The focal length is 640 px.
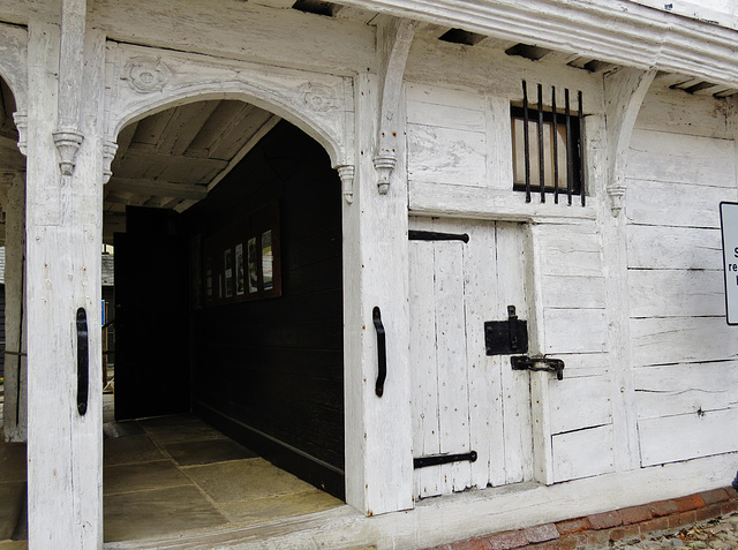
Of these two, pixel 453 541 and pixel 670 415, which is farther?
pixel 670 415

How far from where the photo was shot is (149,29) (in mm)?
3086

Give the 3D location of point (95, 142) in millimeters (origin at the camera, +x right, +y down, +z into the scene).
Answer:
(-1255, -608, 2934)

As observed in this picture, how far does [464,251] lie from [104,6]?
2.31m

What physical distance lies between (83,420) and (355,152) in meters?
1.90

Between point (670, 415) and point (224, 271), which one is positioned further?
point (224, 271)

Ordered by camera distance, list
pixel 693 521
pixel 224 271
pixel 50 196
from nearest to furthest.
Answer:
pixel 50 196, pixel 693 521, pixel 224 271

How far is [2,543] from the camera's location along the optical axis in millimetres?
3084

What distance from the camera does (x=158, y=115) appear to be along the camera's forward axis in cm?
472

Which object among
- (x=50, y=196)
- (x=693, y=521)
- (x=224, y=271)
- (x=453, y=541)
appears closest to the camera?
(x=50, y=196)

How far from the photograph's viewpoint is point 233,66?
328cm

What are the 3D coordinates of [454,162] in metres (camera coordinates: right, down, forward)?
(0.51, -0.67, 3.78)

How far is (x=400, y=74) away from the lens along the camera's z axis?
11.4 ft

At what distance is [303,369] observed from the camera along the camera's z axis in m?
4.37

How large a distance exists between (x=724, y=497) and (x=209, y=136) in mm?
4679

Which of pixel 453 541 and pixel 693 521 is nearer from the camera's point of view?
pixel 453 541

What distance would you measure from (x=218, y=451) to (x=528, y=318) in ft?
9.77

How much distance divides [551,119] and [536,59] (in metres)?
0.39

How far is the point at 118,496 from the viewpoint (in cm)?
399

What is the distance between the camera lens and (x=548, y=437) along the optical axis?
3867mm

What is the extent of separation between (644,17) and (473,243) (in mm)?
1541

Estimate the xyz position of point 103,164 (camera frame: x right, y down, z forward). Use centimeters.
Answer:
(-123, -51, 296)

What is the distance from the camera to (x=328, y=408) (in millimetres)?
3973
